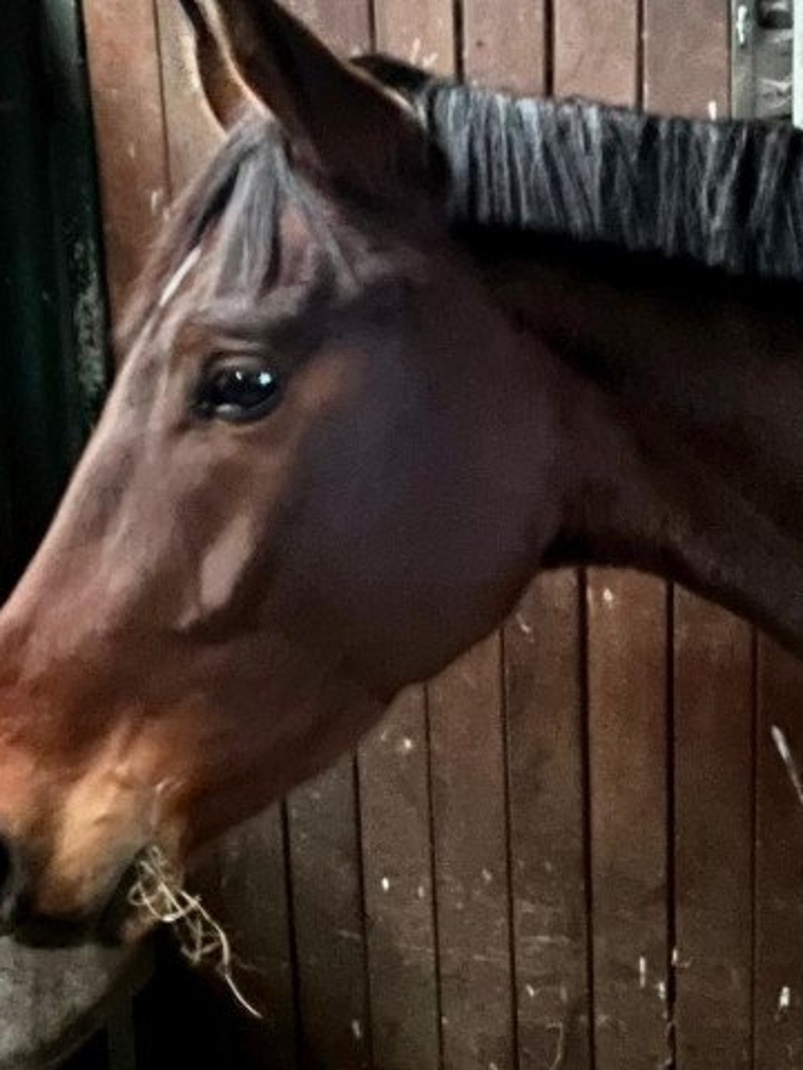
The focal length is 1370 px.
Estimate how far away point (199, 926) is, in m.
0.698
